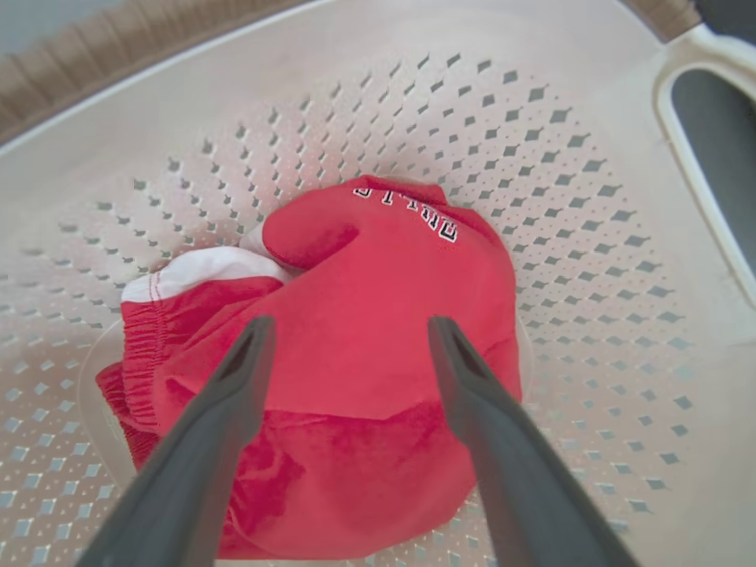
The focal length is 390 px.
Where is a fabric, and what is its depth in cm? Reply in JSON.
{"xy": [369, 258], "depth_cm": 15.3}
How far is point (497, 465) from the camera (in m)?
0.07
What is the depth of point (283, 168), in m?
0.16
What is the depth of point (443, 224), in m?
0.17
